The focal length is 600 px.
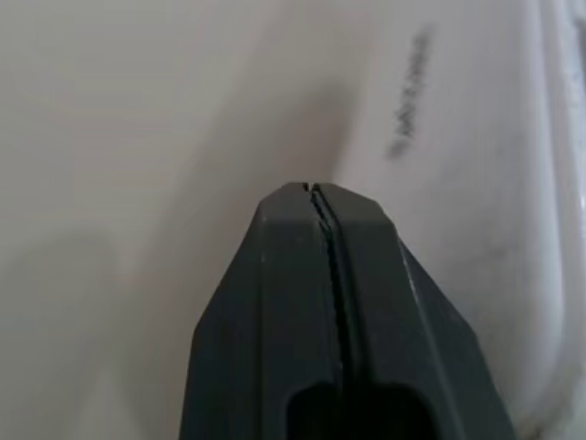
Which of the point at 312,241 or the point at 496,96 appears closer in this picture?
the point at 312,241

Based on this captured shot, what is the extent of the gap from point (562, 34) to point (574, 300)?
57 mm

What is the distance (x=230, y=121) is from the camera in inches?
7.69

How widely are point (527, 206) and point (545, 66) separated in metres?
0.032

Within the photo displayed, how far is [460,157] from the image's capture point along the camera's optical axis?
4.47 inches

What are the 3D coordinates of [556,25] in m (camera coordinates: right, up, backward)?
(0.050, 0.037, -0.114)

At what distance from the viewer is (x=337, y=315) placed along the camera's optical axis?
68 millimetres

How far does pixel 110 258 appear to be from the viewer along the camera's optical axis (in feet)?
0.509

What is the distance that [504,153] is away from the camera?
0.332 ft

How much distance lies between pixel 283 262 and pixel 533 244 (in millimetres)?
38

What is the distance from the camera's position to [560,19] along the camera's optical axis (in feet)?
0.378

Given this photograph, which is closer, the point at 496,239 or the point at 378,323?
the point at 378,323

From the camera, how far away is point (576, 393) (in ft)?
0.254

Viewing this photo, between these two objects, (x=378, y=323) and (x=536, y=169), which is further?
(x=536, y=169)

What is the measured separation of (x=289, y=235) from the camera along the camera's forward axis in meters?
0.074

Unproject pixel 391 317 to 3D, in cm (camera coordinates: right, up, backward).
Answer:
(1.0, -1.0, -6.6)

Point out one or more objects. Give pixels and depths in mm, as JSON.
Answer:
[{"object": "lid", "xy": [468, 149], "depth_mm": 112}]

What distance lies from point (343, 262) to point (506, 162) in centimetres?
4.3
